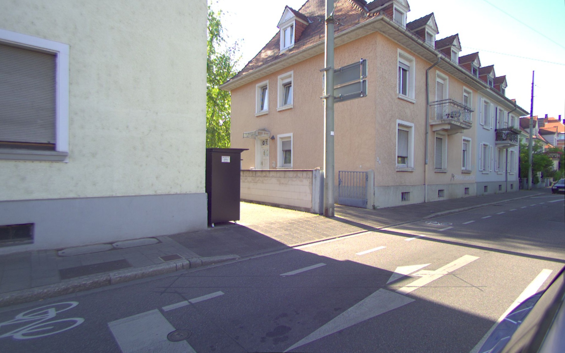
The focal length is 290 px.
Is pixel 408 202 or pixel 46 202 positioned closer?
pixel 46 202

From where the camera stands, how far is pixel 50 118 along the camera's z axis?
5.39 meters

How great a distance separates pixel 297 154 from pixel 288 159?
1.24 meters

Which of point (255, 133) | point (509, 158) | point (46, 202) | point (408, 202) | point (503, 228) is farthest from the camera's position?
point (509, 158)

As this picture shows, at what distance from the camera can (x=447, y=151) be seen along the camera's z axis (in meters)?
16.9

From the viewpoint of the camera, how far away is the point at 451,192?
17.2 metres

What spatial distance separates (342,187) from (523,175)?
87.5 feet

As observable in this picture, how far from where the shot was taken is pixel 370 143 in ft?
40.6

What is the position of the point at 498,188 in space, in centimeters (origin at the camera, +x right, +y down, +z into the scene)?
(1755, 117, 2335)

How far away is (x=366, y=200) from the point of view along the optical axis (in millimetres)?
12060

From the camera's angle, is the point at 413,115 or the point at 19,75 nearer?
the point at 19,75

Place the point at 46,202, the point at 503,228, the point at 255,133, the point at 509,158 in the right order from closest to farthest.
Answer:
the point at 46,202, the point at 503,228, the point at 255,133, the point at 509,158

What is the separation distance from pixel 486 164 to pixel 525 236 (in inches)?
710

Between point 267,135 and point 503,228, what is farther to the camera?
point 267,135

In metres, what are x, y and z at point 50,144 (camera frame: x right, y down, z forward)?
(-4.21, -0.50, 5.39)

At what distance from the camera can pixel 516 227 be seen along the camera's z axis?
8.47m

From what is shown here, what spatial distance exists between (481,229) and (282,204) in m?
6.38

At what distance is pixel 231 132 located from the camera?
21.0 meters

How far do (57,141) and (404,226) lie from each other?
874cm

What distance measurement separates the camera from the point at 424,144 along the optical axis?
14969 mm

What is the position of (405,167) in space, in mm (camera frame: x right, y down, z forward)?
(5847, -234, 13505)

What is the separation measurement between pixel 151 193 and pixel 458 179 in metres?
18.0

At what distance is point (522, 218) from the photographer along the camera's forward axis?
34.0ft
